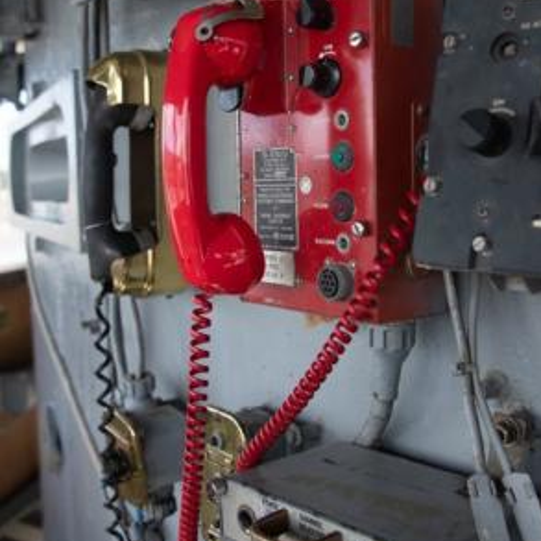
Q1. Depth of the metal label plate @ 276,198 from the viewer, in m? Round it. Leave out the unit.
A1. 0.89

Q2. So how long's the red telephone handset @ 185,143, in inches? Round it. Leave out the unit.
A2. 9

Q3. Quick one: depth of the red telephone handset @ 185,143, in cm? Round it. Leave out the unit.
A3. 87

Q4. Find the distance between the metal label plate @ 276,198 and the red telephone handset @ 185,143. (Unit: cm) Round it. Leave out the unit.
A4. 9

